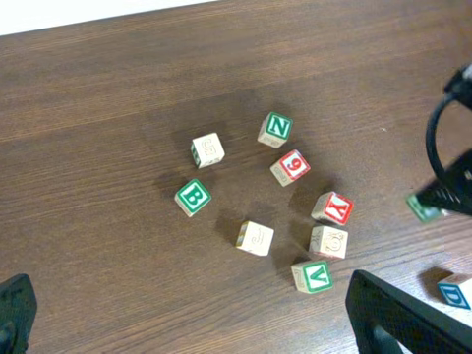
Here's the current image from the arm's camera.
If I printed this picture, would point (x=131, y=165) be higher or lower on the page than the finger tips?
higher
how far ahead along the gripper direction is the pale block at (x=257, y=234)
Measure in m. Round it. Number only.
0.22
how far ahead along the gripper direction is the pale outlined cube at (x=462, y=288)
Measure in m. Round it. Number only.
0.20
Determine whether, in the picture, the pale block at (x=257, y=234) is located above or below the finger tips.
above
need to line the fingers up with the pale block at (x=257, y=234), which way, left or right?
right
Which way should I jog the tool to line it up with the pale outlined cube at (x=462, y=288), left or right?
right
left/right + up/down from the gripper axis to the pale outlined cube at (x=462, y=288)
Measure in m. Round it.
right: 0.31, down: 0.21
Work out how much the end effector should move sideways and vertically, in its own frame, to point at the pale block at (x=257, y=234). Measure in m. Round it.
right: 0.07, down: 0.14
